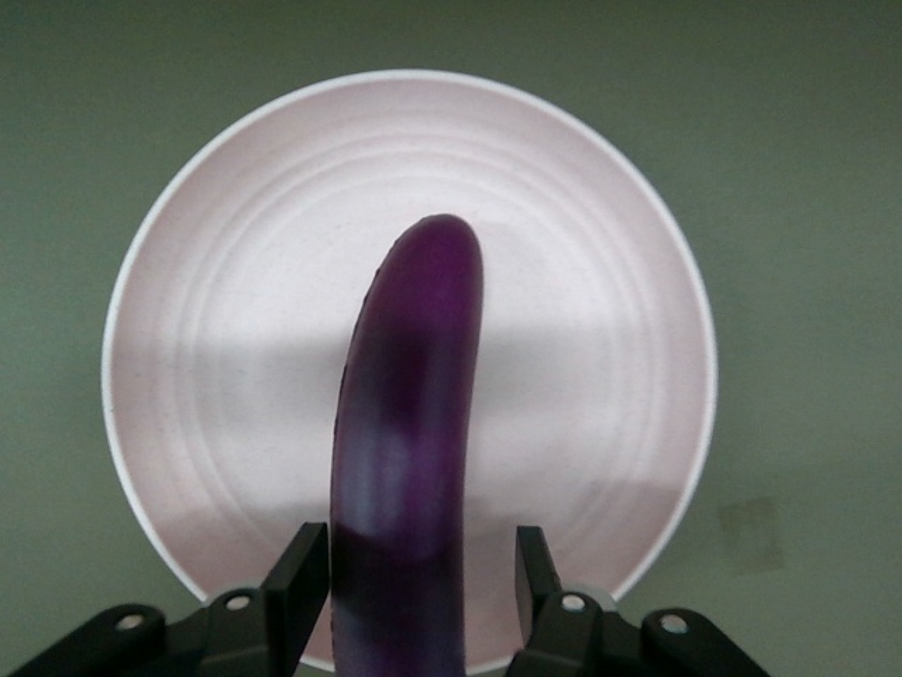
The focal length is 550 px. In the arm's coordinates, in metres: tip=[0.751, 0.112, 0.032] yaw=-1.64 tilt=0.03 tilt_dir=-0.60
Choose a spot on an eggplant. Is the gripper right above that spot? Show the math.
Eggplant: pixel (402, 467)
Going straight down, the gripper lands at: (421, 551)
Error right in the image ~ -0.003 m
Error up in the image ~ 0.031 m
Image right, in the arm's axes = (cos(yaw), sin(yaw)) = (cos(-1.64), sin(-1.64)) = (-0.069, -0.998)
Image up, in the arm's axes = (-sin(yaw), cos(yaw)) = (0.998, -0.069)
Move = error right * image right + error up * image up = -0.003 * (-0.069, -0.998) + 0.031 * (0.998, -0.069) = (0.031, 0.001) m
Target = tip + move = (0.751, 0.112) + (0.031, 0.001) = (0.782, 0.113) m
Distance to move = sqrt(0.031**2 + 0.001**2) = 0.031 m
Lined up (within 0.02 m)? 0.031 >= 0.02, so no
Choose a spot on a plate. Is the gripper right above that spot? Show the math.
Plate: pixel (212, 353)
Going straight down, the gripper lands at: (421, 551)
Error right in the image ~ -0.073 m
Error up in the image ~ 0.059 m
Image right, in the arm's axes = (cos(yaw), sin(yaw)) = (cos(-1.64), sin(-1.64)) = (-0.069, -0.998)
Image up, in the arm's axes = (-sin(yaw), cos(yaw)) = (0.998, -0.069)
Move = error right * image right + error up * image up = -0.073 * (-0.069, -0.998) + 0.059 * (0.998, -0.069) = (0.064, 0.069) m
Target = tip + move = (0.751, 0.112) + (0.064, 0.069) = (0.815, 0.181) m
Distance to move = sqrt(0.064**2 + 0.069**2) = 0.094 m
Lined up (within 0.02 m)? 0.094 >= 0.02, so no
